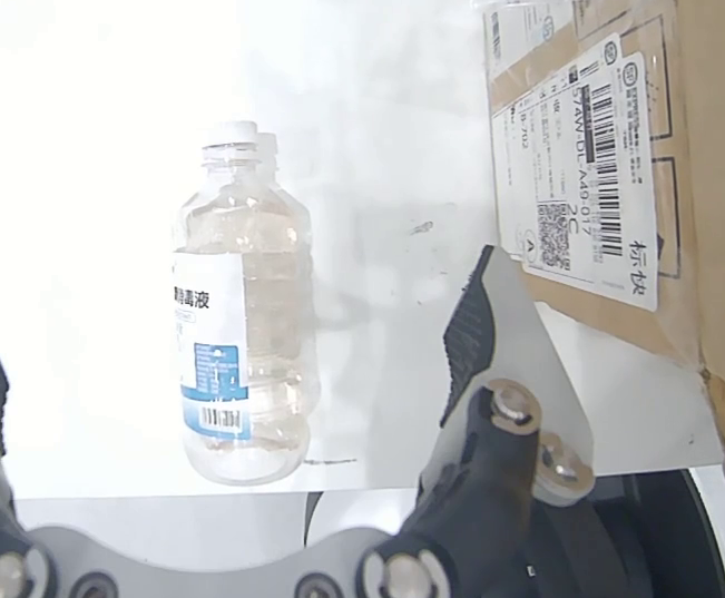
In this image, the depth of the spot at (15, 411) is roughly 0.315 meters.
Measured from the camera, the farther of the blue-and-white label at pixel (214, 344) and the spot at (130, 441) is the spot at (130, 441).
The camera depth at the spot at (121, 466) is 0.330 meters.
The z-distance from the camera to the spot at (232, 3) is 0.281 meters.
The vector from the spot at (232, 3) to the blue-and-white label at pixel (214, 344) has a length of 0.195 meters.
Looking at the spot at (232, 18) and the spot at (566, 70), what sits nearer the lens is the spot at (566, 70).
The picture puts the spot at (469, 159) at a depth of 0.310 meters.
